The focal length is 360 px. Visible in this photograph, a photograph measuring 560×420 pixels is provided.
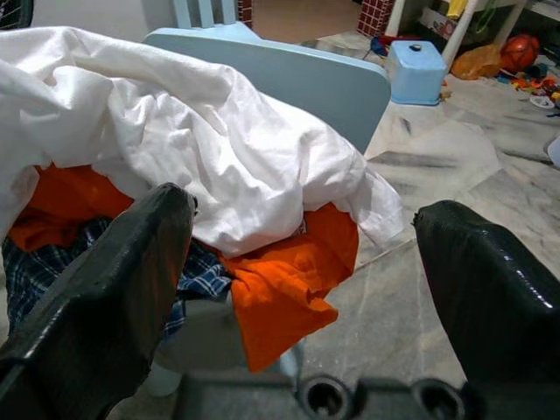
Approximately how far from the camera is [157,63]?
0.330 metres

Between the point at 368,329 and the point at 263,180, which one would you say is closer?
the point at 263,180

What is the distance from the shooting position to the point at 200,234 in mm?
321

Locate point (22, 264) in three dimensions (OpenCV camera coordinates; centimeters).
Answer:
(-21.7, 4.7, 30.0)

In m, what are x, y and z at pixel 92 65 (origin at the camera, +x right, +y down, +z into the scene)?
(-0.162, -0.125, 0.307)

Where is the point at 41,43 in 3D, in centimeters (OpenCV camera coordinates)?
(-19.0, -13.4, 28.5)

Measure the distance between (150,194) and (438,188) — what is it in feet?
4.132

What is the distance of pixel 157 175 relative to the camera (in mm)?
305

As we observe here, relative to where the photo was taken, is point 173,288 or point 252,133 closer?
point 173,288

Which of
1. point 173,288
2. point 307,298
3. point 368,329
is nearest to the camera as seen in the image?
point 173,288

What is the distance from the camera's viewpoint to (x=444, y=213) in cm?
8.7

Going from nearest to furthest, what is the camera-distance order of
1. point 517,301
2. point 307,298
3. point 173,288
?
1. point 517,301
2. point 173,288
3. point 307,298

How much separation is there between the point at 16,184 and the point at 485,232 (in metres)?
0.327

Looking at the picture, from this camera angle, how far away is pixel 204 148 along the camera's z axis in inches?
12.73

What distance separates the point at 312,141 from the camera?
32.8cm

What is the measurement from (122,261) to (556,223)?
4.644 ft

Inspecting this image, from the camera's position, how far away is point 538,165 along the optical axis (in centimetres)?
131.5

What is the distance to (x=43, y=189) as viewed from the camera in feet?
0.999

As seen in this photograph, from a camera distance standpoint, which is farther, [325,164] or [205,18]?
[205,18]

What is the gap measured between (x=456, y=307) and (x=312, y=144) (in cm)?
25.9

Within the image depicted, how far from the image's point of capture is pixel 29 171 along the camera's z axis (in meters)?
0.284

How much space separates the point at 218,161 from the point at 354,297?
2.353 feet

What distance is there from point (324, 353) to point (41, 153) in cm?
73.6
